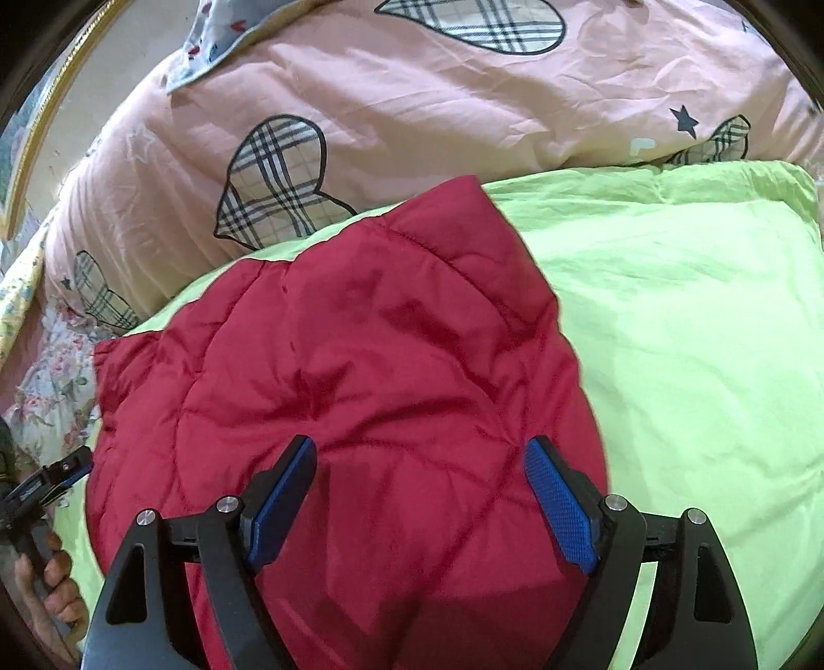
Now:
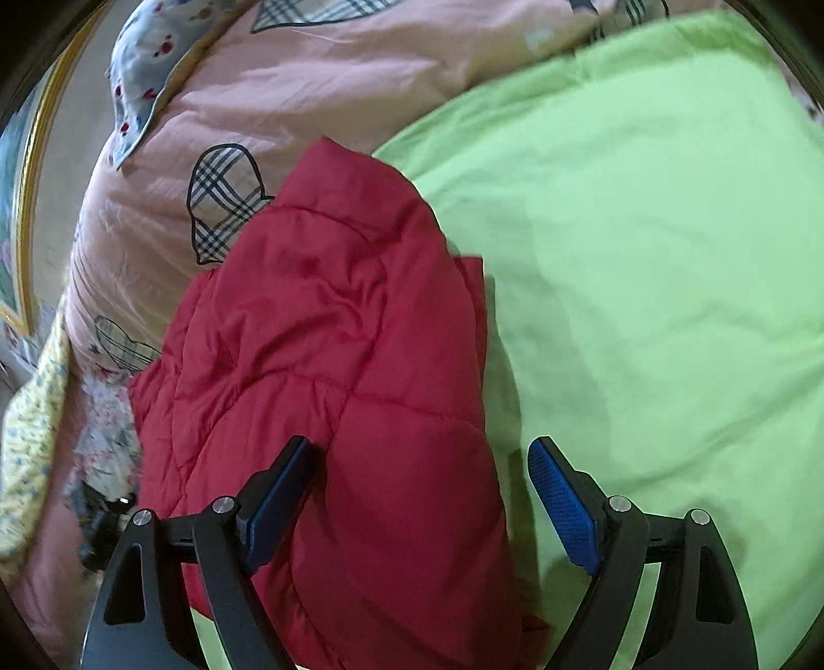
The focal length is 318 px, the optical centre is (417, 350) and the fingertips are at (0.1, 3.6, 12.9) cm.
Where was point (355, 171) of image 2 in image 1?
[508, 235]
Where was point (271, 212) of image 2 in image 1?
[387, 237]
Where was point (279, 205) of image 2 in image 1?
[398, 233]
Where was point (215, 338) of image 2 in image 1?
[282, 369]
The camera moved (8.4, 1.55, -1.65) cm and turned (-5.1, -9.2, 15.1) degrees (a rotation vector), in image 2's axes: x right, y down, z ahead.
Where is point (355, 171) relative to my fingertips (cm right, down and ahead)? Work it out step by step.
Same point in image 1: (508, 235)
Lens distortion: too large to triangulate
Depth by eye ≈ 15.1 cm
Right of the camera ≈ -3.4 cm
Down from the camera ≈ -9.7 cm
From the fingertips = (right, down, depth) − fingertips = (-3.4, -9.7, 15.1) − (0.1, 3.6, 12.9) = (-3.5, -13.3, 2.2) cm
Between the fingers? no
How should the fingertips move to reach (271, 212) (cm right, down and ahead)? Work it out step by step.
Same point in image 1: (387, 237)
Lens distortion: too large to triangulate
Depth by eye ≈ 16.4 cm
Right of the camera ≈ -8.9 cm
Down from the camera ≈ -8.3 cm
From the fingertips = (right, down, depth) − fingertips = (-8.9, -8.3, 16.4) − (0.1, 3.6, 12.9) = (-9.0, -11.9, 3.5) cm
Between the fingers? no
